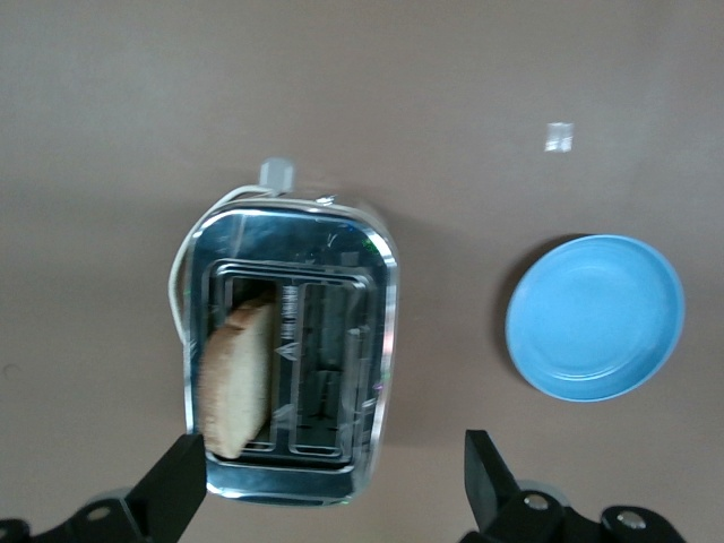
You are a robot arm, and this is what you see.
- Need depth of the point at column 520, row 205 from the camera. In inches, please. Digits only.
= 18.9
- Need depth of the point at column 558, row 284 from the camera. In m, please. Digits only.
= 0.494
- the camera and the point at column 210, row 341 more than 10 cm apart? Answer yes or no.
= Yes.
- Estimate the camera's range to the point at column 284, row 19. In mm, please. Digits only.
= 435
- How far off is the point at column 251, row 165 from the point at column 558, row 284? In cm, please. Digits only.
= 36.3
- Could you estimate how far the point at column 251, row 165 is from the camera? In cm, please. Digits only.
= 46.7
